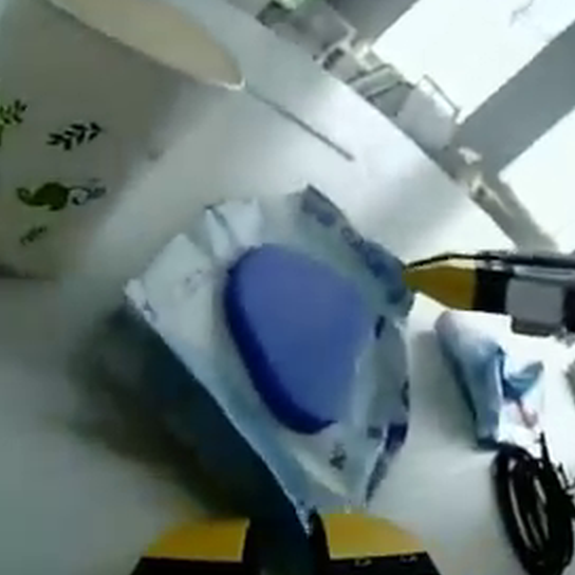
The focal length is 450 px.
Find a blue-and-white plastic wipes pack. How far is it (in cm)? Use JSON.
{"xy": [282, 343], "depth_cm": 16.9}
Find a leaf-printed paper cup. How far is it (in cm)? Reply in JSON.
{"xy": [70, 121], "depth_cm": 8.6}
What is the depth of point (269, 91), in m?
0.447
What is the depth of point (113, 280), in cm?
14.9
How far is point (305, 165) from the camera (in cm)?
35.8
